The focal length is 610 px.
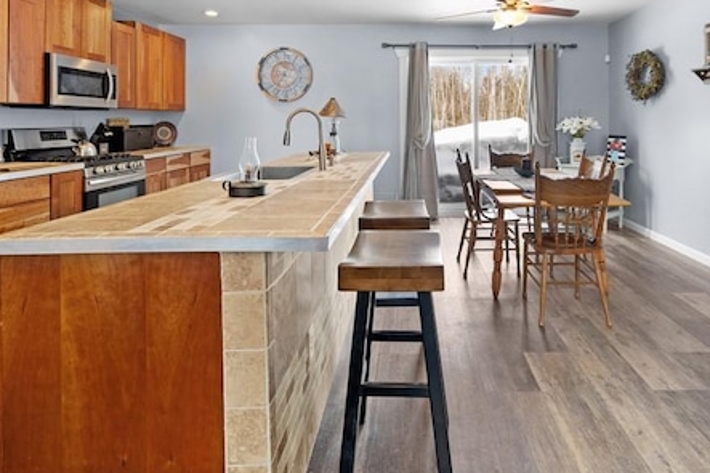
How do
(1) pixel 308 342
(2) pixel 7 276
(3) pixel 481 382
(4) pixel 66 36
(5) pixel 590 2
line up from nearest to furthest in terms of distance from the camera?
(2) pixel 7 276, (1) pixel 308 342, (3) pixel 481 382, (4) pixel 66 36, (5) pixel 590 2

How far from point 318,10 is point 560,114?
320cm

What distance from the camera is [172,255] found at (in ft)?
5.13

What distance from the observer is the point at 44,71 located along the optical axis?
15.4ft

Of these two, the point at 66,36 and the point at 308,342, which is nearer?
the point at 308,342

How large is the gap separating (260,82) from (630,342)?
18.2 feet

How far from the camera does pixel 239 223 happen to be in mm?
1673

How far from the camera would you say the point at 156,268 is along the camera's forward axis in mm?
1576

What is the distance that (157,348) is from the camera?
5.26ft

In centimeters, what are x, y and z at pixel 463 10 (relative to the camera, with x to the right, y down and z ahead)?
(114, -236, 619)

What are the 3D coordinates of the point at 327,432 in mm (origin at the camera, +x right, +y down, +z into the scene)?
(-98, 742, 2378)

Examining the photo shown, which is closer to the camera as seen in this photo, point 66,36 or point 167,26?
point 66,36

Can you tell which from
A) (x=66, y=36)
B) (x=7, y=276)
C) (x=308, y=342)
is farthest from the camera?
(x=66, y=36)

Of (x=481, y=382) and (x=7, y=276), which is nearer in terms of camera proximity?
(x=7, y=276)

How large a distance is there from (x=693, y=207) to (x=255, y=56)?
16.8 feet

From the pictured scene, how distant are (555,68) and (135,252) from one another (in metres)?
6.60

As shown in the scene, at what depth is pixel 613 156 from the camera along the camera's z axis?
21.6 feet

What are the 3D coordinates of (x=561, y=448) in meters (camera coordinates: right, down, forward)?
(0.75, 0.76, 2.18)

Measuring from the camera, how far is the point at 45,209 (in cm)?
431

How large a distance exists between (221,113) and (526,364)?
5586 mm

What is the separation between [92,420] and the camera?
5.38ft

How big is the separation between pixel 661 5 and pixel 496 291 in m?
3.65

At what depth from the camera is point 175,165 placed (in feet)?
21.2
